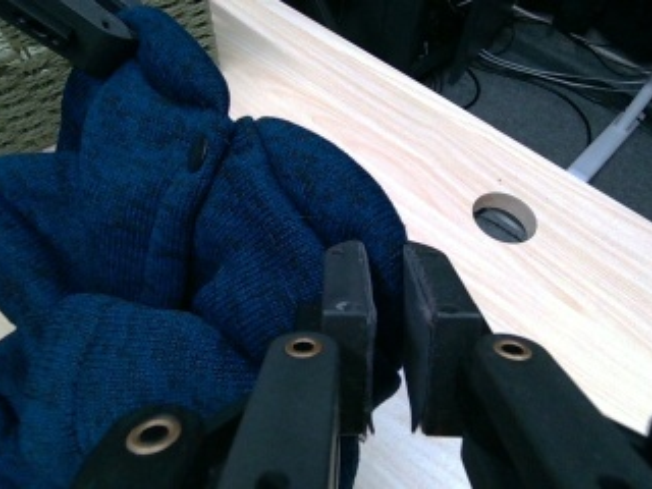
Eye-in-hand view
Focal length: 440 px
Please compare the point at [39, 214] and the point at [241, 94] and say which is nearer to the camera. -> point at [39, 214]
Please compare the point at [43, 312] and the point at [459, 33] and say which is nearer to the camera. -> point at [43, 312]
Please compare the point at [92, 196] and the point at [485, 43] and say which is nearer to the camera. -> point at [92, 196]
